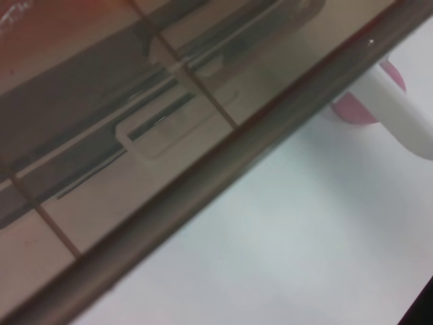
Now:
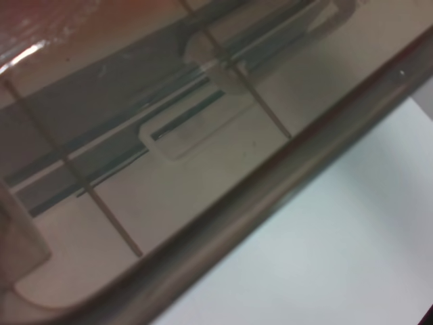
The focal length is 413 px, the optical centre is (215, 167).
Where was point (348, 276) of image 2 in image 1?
[334, 267]
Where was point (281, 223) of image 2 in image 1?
[266, 217]
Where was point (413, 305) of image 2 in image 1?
[400, 293]
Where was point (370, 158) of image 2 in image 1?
[355, 147]
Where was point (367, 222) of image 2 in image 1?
[353, 212]
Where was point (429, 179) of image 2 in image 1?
[416, 166]
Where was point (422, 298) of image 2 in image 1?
[410, 286]
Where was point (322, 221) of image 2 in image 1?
[307, 213]
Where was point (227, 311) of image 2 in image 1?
[214, 307]
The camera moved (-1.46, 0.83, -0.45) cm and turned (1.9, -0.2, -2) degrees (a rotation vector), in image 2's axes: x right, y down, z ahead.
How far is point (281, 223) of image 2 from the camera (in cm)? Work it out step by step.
Match in image 1: (266, 217)
Lens distortion: small
Corrected for the turn = (266, 217) rotated by (-1.9, 0.2, 2) degrees = (266, 233)
Disparity in x = 266 − 281 = -15 px
Pixels from centre = 266 − 215 = 51 px
Depth = (focal length × move right − pixels from centre × move ahead) ÷ disparity = (413 × (-1.46) − 51 × (-0.45)) ÷ (-15) = (-602.98 − (-22.95)) ÷ (-15) = -580.03 ÷ (-15) = 38.7 cm
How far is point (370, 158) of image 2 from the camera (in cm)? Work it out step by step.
Match in image 1: (355, 147)
Lens distortion: small
Corrected for the turn = (355, 147) rotated by (-1.9, 0.2, 2) degrees = (357, 166)
Disparity in x = 357 − 370 = -13 px
Pixels from centre = 357 − 215 = 142 px
Depth = (focal length × move right − pixels from centre × move ahead) ÷ disparity = (413 × (-1.46) − 142 × (-0.45)) ÷ (-13) = (-602.98 − (-63.9)) ÷ (-13) = -539.08 ÷ (-13) = 41.5 cm
